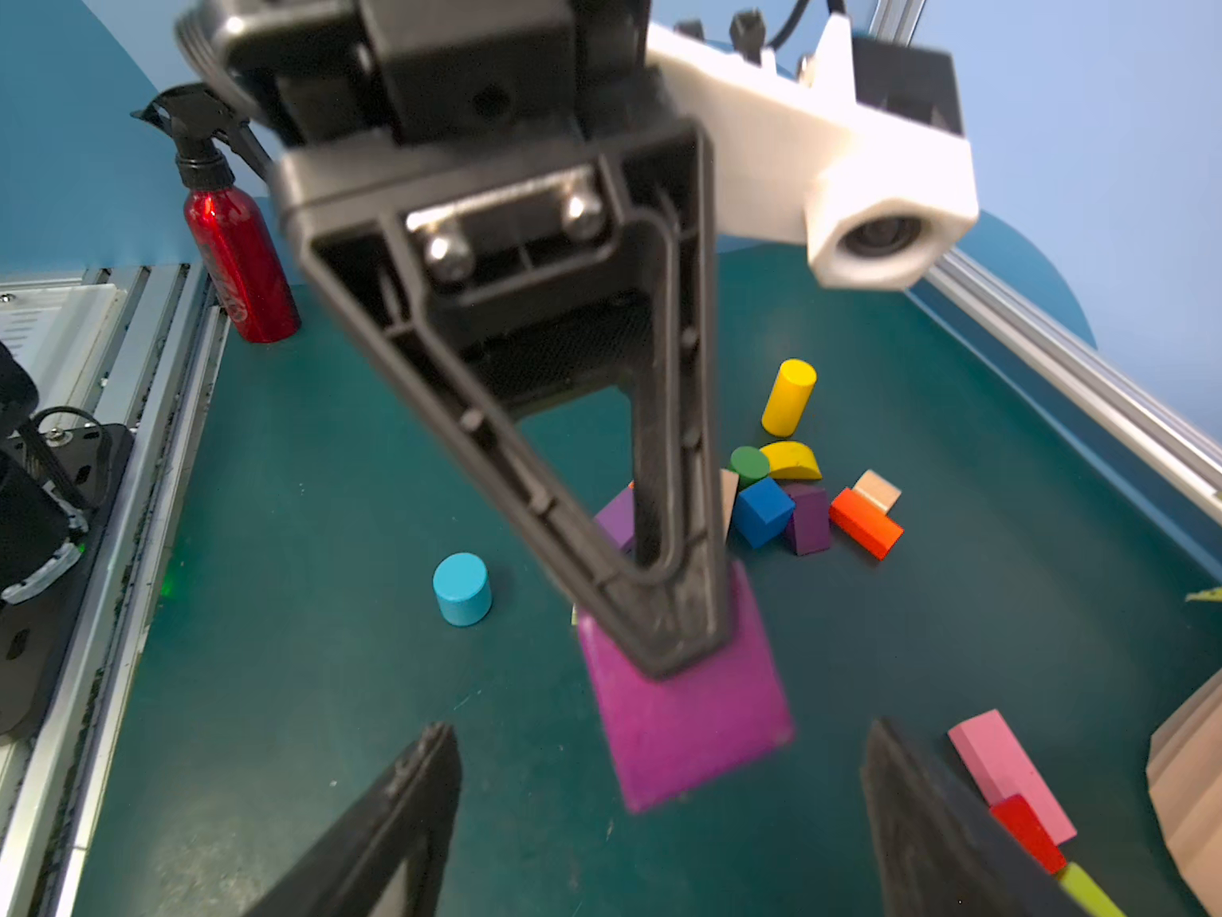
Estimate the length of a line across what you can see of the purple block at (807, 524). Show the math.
Real size ~ 4.7 cm
Endpoints: (807, 485), (807, 553)
Apparent size = 553 - 485 = 68 px
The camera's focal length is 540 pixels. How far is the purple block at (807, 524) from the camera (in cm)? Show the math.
Depth = focal length * real size / apparent size = 540 * 4.7 / 68 = 37.3 cm
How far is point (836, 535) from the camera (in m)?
0.414
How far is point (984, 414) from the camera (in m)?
0.546
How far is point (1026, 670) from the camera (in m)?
0.359
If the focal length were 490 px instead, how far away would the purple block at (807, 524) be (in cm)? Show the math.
Depth = focal length * real size / apparent size = 490 * 4.7 / 68 = 33.9 cm
